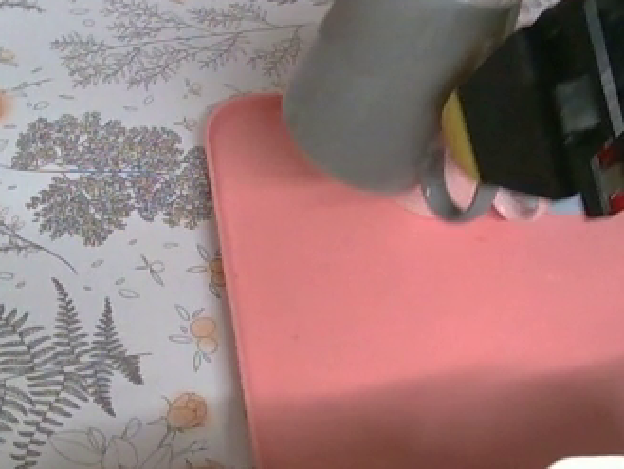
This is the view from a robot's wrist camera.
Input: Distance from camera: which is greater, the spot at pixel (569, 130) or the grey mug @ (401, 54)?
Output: The grey mug @ (401, 54).
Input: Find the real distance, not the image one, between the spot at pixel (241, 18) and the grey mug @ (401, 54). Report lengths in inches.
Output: 9.5 inches.
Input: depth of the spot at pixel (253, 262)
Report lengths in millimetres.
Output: 394 millimetres.
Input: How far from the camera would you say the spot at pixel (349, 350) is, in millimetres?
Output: 375 millimetres.
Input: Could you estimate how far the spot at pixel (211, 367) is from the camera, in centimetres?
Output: 36.1 centimetres.
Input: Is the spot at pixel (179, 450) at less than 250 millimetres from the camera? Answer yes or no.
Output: No.
